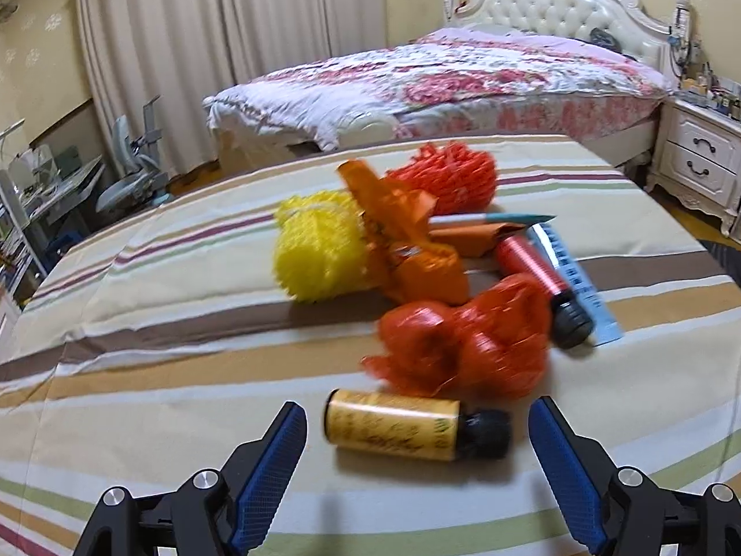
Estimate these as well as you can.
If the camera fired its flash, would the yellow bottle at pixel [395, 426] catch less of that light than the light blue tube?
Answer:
no
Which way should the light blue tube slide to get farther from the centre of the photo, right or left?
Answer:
right
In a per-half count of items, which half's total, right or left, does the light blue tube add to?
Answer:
right
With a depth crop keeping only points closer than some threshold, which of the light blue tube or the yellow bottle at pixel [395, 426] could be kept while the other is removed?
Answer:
the yellow bottle
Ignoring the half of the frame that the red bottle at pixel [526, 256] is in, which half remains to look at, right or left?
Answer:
left
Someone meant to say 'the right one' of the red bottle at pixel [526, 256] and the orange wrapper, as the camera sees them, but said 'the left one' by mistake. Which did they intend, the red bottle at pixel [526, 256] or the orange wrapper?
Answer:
the red bottle
